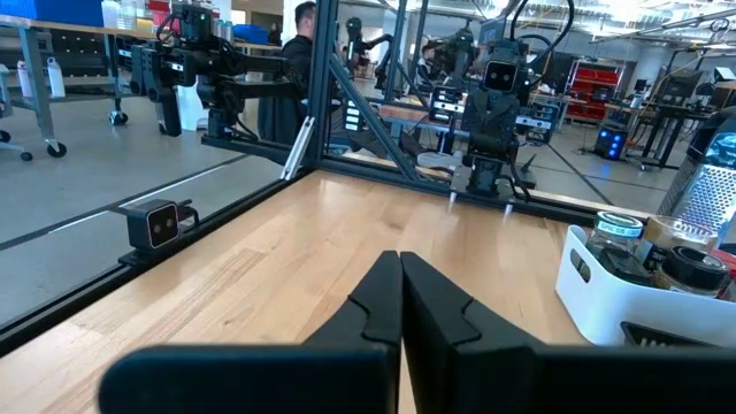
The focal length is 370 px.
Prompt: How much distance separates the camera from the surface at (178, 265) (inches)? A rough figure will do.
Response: 16 inches

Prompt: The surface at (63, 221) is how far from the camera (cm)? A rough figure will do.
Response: 211 centimetres

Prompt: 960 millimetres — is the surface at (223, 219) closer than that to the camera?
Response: yes

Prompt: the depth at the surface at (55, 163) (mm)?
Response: 2887 millimetres

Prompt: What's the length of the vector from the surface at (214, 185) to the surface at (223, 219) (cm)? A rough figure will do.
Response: 256 centimetres

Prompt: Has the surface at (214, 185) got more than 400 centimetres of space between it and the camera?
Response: no

